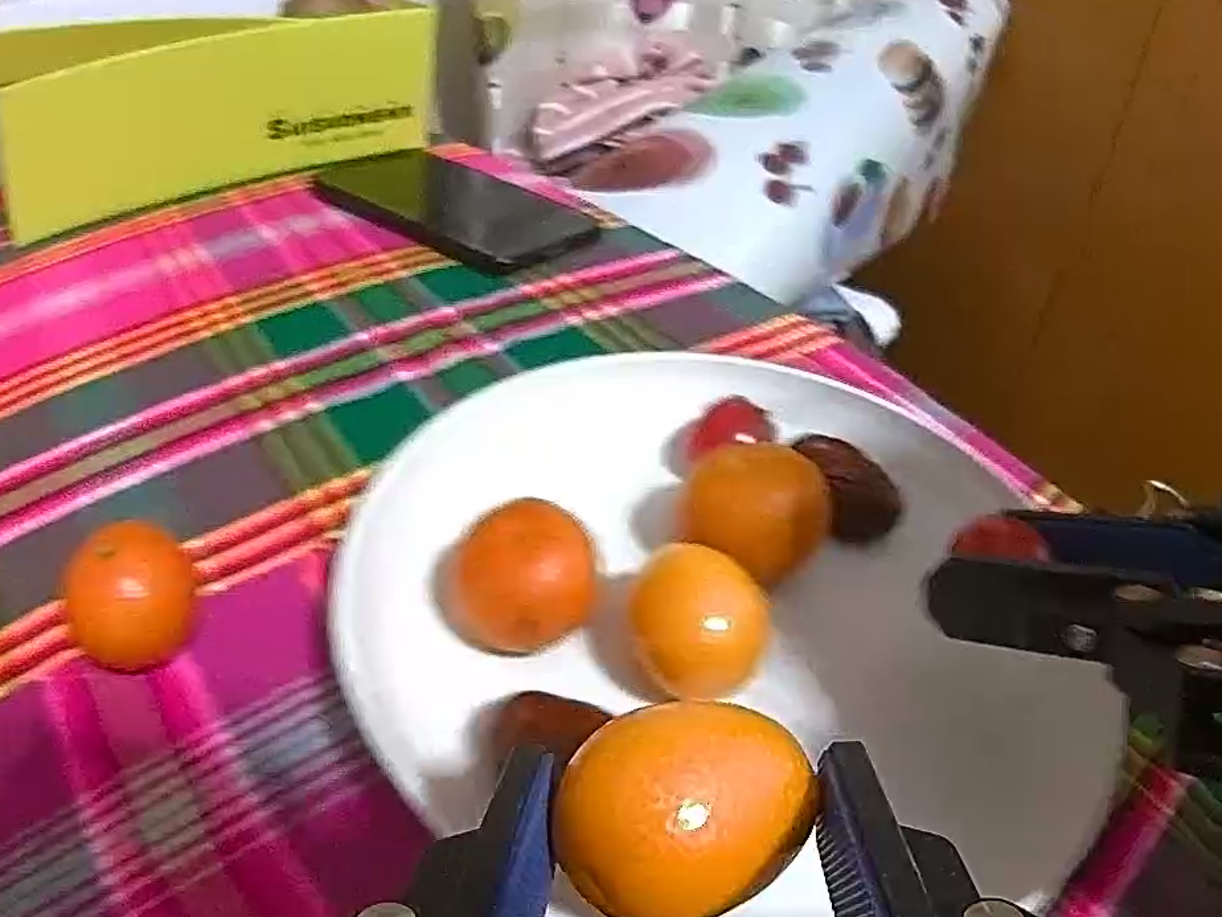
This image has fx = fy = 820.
Cutting away the image from the bottom up, is the tangerine located at 521,582 gone before the black phone? Format: JSON

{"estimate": "yes"}

If the tangerine located at 521,582 and the black phone were lined up directly in front of the lens without changing how far each is from it, which would be at least partly hidden, the black phone or the tangerine located at 521,582? Format: JSON

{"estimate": "the black phone"}

From the viewpoint of someone facing the lens, which side is the black phone on when compared to the orange located at 683,803, left or right? Format: JSON

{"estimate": "right"}

From the camera's view, which of the two is not the rightmost: the orange located at 683,803 or the black phone? Format: JSON

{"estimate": "the black phone"}

